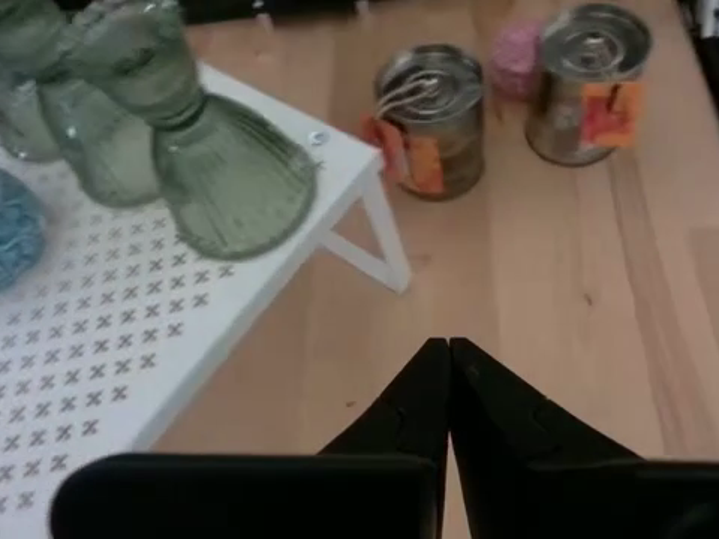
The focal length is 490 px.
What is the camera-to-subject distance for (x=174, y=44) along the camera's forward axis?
0.161 metres

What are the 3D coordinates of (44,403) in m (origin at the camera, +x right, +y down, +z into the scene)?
(-0.130, 0.056, 0.210)

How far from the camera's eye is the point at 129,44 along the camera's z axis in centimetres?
15.5

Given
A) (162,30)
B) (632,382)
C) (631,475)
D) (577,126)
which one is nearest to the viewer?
(631,475)

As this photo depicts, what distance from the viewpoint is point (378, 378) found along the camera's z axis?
1.119 ft

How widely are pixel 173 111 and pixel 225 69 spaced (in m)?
0.386

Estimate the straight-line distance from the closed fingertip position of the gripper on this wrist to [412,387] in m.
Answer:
0.032

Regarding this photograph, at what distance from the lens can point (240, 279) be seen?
0.216 meters

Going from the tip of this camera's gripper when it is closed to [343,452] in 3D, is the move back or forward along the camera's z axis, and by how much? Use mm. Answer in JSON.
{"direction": "back", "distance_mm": 50}

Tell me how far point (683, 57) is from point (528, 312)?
0.284 m

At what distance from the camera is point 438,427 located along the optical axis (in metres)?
0.065

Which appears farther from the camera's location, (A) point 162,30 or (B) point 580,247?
(B) point 580,247

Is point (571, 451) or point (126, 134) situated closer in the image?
point (571, 451)

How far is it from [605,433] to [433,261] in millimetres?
167

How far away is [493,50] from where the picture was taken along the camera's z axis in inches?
17.13

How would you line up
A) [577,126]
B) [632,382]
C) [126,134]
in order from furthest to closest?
1. [577,126]
2. [632,382]
3. [126,134]

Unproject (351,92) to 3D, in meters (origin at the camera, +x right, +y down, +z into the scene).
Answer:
(-0.007, -0.170, 0.469)

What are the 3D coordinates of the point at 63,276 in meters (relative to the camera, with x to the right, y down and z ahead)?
(-0.138, 0.003, 0.238)

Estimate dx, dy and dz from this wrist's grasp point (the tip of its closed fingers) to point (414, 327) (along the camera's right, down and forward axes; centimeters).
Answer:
(2.1, 2.2, 24.4)

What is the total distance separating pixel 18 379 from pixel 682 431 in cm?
35.7

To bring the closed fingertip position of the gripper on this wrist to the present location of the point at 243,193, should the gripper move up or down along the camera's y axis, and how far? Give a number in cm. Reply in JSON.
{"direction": "up", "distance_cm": 5.1}

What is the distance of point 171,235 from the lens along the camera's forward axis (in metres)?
0.236

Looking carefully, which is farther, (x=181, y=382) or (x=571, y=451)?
(x=181, y=382)

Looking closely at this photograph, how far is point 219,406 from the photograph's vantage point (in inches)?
14.11

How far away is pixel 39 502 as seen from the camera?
192mm

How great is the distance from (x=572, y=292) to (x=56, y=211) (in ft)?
1.050

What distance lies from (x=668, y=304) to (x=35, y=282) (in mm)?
376
